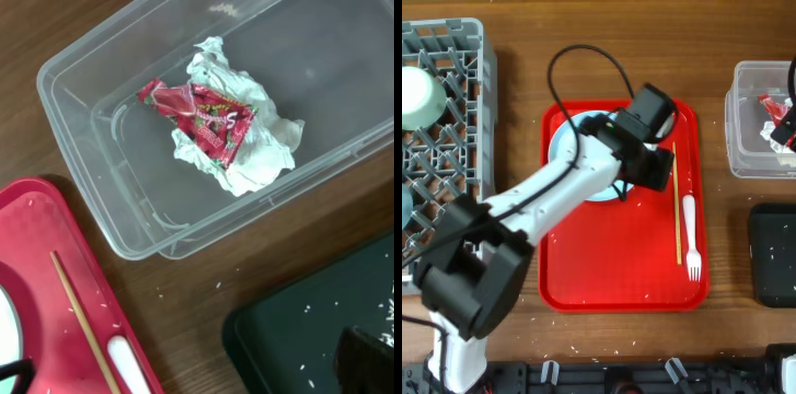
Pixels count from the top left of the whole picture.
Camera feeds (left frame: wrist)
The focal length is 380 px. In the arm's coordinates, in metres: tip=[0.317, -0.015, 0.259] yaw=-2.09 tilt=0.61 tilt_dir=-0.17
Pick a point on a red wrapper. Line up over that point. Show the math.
Red wrapper: pixel (199, 115)
Where the gripper would land: (223, 283)
Offset right in the image ≈ -0.016 m
Offset up in the image ≈ 0.150 m
Image right, in the arm's axes = (cos(yaw), sin(yaw)) = (cos(-2.09), sin(-2.09)) = (-0.496, -0.868)
Image up, in the arm's axes = (-sin(yaw), cos(yaw)) = (0.868, -0.496)
Move = offset right * image right + offset up * image up = -0.016 * (-0.496, -0.868) + 0.150 * (0.868, -0.496) = (0.138, -0.061) m
New position = tip + move = (0.317, -0.015) + (0.138, -0.061) = (0.455, -0.076) m
Distance to move = sqrt(0.138^2 + (-0.061)^2) = 0.151 m
Lined up already (within 0.02 m)? 0.151 >= 0.02, so no
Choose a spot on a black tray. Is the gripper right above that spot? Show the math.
Black tray: pixel (309, 334)
Where the gripper would land: (223, 283)
Offset right in the image ≈ 0.074 m
Offset up in the image ≈ -0.043 m
Image right, in the arm's axes = (cos(yaw), sin(yaw)) = (cos(-2.09), sin(-2.09)) = (-0.496, -0.868)
Image up, in the arm's axes = (-sin(yaw), cos(yaw)) = (0.868, -0.496)
Move = offset right * image right + offset up * image up = 0.074 * (-0.496, -0.868) + (-0.043) * (0.868, -0.496) = (-0.074, -0.043) m
New position = tip + move = (0.317, -0.015) + (-0.074, -0.043) = (0.243, -0.058) m
Distance to move = sqrt((-0.074)^2 + (-0.043)^2) = 0.086 m
Lined up (within 0.02 m)? 0.086 >= 0.02, so no
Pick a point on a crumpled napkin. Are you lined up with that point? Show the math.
Crumpled napkin: pixel (263, 155)
Where the gripper would land: (223, 283)
Offset right in the image ≈ 0.038 m
Offset up in the image ≈ 0.109 m
Image right, in the arm's axes = (cos(yaw), sin(yaw)) = (cos(-2.09), sin(-2.09)) = (-0.496, -0.868)
Image up, in the arm's axes = (-sin(yaw), cos(yaw)) = (0.868, -0.496)
Move = offset right * image right + offset up * image up = 0.038 * (-0.496, -0.868) + 0.109 * (0.868, -0.496) = (0.076, -0.087) m
New position = tip + move = (0.317, -0.015) + (0.076, -0.087) = (0.393, -0.102) m
Distance to move = sqrt(0.076^2 + (-0.087)^2) = 0.116 m
Lined up (within 0.02 m)? 0.116 >= 0.02, so no
